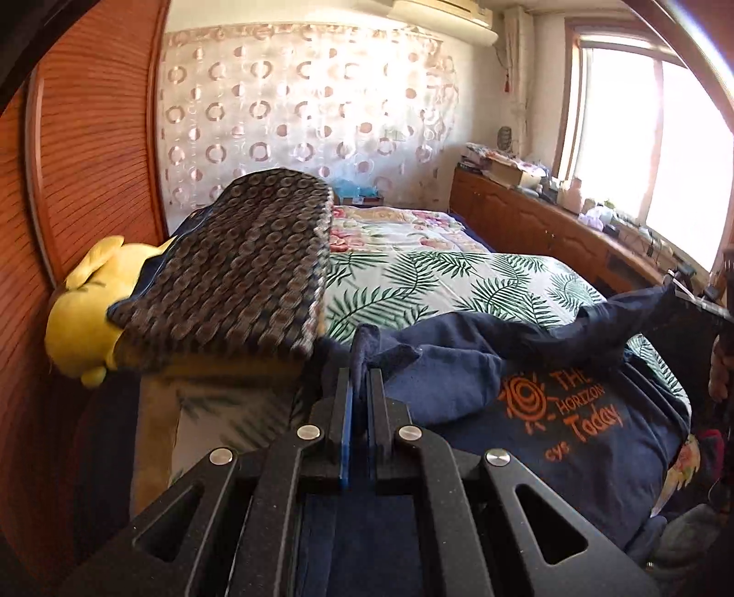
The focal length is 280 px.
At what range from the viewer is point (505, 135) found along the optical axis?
1797 millimetres

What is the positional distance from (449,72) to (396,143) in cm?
78.4

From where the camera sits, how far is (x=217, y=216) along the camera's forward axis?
12.37 inches

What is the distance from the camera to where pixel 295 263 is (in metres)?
0.252

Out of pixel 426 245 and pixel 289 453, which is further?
pixel 426 245

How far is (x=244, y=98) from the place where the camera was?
1367 mm

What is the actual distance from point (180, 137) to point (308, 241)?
6.405 feet

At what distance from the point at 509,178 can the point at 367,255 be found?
1.669m

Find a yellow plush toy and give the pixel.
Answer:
[87, 312]

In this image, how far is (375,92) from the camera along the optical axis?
1.553 metres

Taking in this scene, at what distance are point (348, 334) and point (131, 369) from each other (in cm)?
21.3

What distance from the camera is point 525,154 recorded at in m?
1.663

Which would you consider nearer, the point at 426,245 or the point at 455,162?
the point at 426,245

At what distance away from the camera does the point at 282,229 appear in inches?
11.24

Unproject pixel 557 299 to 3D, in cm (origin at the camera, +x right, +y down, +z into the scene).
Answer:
(32.7, -1.7, 38.9)

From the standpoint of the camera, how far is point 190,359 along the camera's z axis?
18.6 centimetres

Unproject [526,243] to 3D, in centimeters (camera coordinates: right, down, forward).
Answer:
(101.7, -40.6, 149.5)

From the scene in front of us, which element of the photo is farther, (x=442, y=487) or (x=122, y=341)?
(x=122, y=341)
